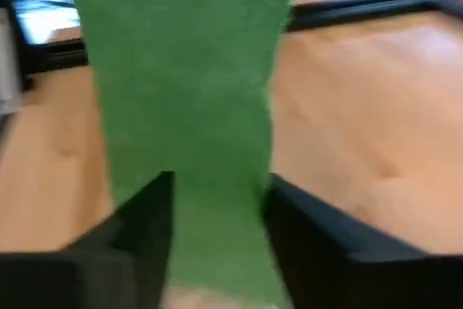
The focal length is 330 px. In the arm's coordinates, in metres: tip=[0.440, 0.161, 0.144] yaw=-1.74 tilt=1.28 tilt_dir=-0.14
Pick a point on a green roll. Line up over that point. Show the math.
Green roll: at (182, 7)
Where the gripper would land: (221, 184)
Offset right in the image ~ -0.008 m
Offset up in the image ~ 0.014 m
Image right, in the arm's axes = (cos(yaw), sin(yaw)) = (cos(-1.74), sin(-1.74)) = (-0.168, -0.986)
Image up, in the arm's axes = (-sin(yaw), cos(yaw)) = (0.986, -0.168)
Move = offset right * image right + offset up * image up = -0.008 * (-0.168, -0.986) + 0.014 * (0.986, -0.168) = (0.015, 0.006) m
Goal = tip + move = (0.440, 0.161) + (0.015, 0.006) = (0.455, 0.167) m
Distance to move = sqrt(0.015**2 + 0.006**2) = 0.016 m
Lined up before the move (within 0.02 m)? 0.016 < 0.02, so yes
